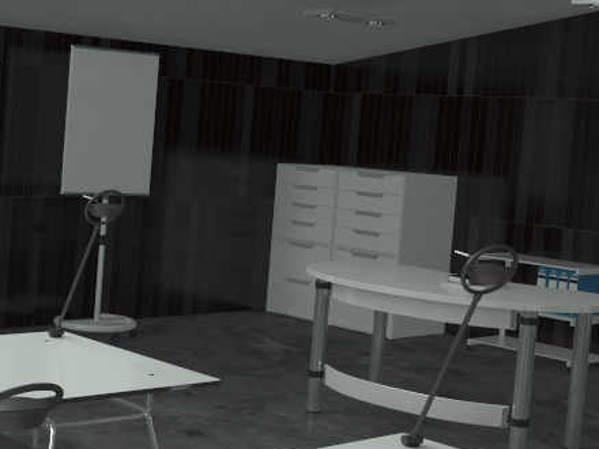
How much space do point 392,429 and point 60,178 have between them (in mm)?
3177

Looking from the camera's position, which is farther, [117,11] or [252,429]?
[117,11]

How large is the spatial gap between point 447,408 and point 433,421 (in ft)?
2.31

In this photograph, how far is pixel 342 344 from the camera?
27.1 feet

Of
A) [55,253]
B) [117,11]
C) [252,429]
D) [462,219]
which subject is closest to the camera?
[252,429]

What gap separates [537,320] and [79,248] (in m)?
3.81

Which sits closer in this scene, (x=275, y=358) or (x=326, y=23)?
(x=275, y=358)

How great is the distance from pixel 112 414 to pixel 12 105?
2.69 m

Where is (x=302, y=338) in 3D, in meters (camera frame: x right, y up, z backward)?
(0.02, -0.78, -8.42)

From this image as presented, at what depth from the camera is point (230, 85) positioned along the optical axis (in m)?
9.03

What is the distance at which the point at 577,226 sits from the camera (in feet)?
27.1

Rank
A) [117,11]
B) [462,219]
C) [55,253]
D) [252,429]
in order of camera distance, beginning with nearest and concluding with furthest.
[252,429], [117,11], [55,253], [462,219]

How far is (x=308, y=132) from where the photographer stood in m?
9.67

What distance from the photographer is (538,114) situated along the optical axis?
846cm

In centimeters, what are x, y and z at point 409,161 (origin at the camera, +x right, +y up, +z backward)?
(83, 48, -926)

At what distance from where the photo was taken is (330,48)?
9.04 metres

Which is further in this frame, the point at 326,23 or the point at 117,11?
the point at 326,23

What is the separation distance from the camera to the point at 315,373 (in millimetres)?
6177

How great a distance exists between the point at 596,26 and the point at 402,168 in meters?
1.88

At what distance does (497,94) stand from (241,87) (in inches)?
74.6

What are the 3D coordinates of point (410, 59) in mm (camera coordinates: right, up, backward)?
(842, 1264, -9259)

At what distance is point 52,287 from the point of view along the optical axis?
8115mm

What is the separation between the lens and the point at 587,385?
7.50m
